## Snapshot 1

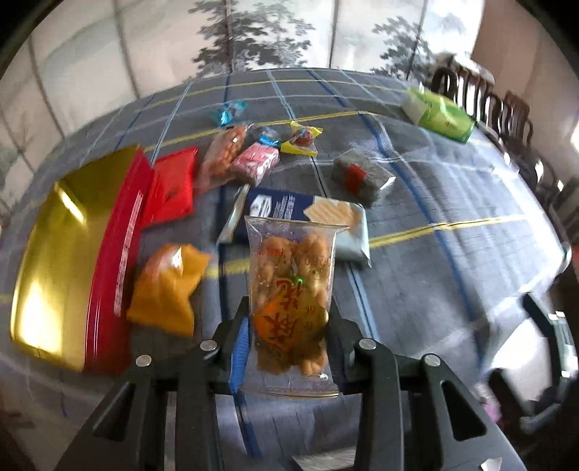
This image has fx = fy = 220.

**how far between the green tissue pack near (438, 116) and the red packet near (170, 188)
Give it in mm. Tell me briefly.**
Roughly 435 mm.

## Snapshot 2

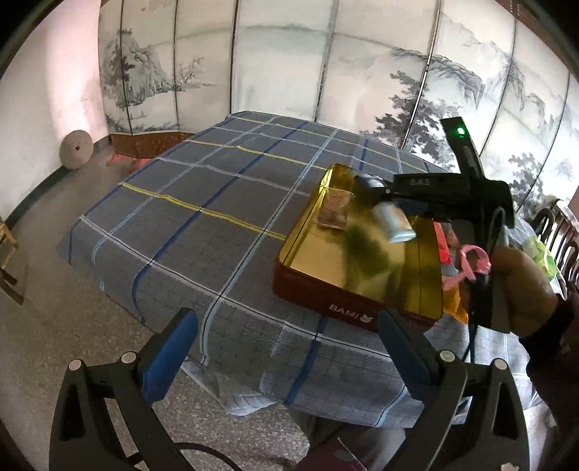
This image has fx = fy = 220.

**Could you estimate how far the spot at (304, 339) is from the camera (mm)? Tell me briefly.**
About 200 mm.

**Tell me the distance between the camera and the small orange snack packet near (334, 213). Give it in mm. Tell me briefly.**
Looks like 308 mm.

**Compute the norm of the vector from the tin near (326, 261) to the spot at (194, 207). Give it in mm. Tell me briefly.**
Estimated: 206 mm.

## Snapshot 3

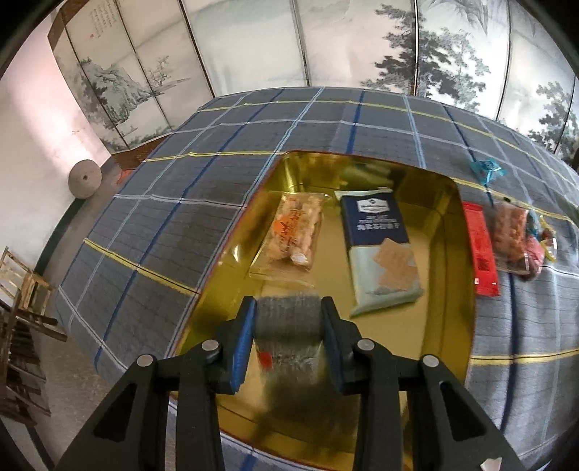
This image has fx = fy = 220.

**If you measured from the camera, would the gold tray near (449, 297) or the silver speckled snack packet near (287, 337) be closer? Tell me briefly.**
The nearer one is the silver speckled snack packet.

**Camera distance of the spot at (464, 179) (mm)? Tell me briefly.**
The spot at (464, 179) sits about 223 mm away.

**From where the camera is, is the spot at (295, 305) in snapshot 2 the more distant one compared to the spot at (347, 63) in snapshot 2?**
No

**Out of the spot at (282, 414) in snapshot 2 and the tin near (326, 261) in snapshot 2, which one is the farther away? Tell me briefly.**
The spot at (282, 414) in snapshot 2, it's more distant.

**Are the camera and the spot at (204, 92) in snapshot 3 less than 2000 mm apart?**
Yes

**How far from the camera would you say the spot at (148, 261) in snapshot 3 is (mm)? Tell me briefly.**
Maybe 231 mm.

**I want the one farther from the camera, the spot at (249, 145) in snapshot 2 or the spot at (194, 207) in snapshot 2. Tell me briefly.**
That's the spot at (249, 145) in snapshot 2.

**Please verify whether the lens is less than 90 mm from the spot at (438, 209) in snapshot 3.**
No

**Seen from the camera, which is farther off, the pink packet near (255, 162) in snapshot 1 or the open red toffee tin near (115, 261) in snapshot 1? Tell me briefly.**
The pink packet lies farther out.

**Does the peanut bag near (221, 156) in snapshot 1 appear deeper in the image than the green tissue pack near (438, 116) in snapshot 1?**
No

